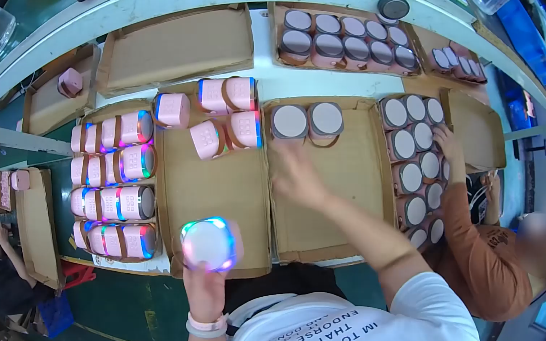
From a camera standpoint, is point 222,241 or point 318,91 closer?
point 222,241

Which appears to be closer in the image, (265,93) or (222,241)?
(222,241)

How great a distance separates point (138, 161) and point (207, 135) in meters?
0.19

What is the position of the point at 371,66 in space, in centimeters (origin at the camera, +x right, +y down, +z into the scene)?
(32.9, -33.6, 61.6)

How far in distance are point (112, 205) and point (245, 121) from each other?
1.339ft

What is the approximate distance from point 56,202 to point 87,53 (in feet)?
1.93

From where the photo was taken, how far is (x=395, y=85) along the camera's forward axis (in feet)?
2.10

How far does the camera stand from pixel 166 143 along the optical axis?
1.886 feet

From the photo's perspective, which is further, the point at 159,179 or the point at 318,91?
the point at 318,91

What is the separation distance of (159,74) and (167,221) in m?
0.43

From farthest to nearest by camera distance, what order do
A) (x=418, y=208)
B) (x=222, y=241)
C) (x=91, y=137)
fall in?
1. (x=418, y=208)
2. (x=91, y=137)
3. (x=222, y=241)

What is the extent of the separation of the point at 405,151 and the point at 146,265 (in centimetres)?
82.8

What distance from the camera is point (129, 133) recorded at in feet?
1.58

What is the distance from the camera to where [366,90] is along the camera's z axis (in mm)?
631

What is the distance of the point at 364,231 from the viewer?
1.185ft

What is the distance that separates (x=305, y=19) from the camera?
0.55 metres

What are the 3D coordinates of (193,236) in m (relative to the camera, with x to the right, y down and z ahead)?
(-0.125, 0.106, 0.328)

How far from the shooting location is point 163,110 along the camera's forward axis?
494 mm

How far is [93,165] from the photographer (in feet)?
1.54

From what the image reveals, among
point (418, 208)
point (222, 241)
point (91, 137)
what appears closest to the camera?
point (222, 241)

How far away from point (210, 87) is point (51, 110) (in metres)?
0.62

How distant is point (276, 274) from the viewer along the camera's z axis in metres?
0.54

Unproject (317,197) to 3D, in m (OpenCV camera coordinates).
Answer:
(0.079, 0.046, 0.384)
